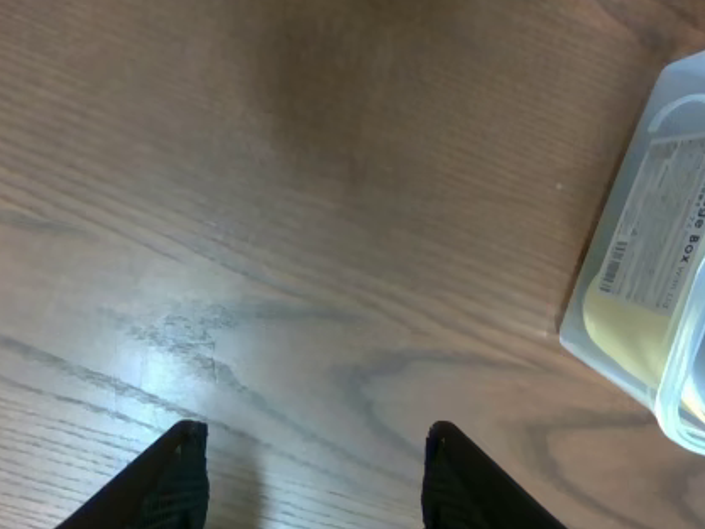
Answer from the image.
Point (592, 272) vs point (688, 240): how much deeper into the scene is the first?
8.0 centimeters

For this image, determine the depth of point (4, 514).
27.7 centimeters

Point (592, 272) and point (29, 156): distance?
28.8 centimeters

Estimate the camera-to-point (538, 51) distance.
29.0 centimeters

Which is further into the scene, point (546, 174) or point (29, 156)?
point (546, 174)

